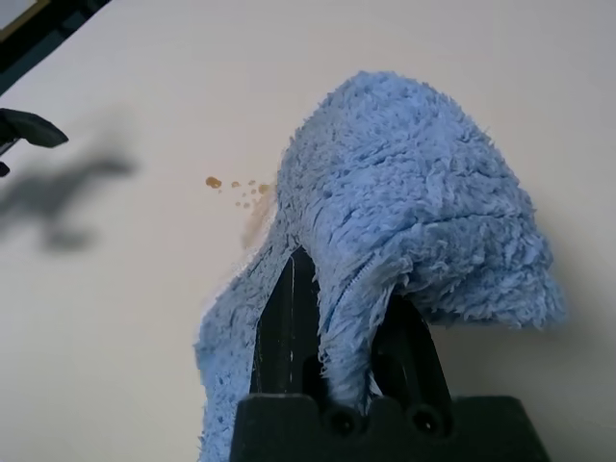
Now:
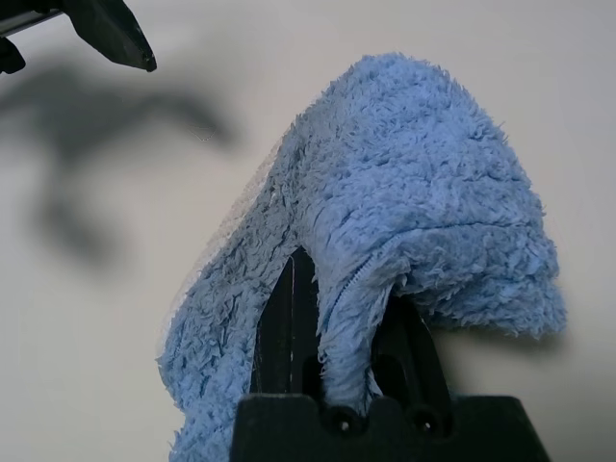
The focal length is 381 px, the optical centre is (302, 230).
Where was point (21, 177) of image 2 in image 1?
[28, 231]
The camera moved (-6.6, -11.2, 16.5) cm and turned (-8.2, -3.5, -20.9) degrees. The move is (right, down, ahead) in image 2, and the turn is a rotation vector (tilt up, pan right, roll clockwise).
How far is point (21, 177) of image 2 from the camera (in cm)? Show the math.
Same point in image 1: (28, 231)
Lens distortion: small
Without the rotation = (28, 231) rotated by (8.2, 3.5, 20.9) degrees = (81, 85)
Parallax in y = 85 - 177 = -92 px
Pixels from centre = 85 - 230 = -145 px
Depth = (focal length * move down - pixels from centre * move ahead) / parallax = (381 * (-11.2) - (-145) * 16.5) / (-92) = (-4267.2 - (-2392.5)) / (-92) = -1874.7 / (-92) = 20.4 cm
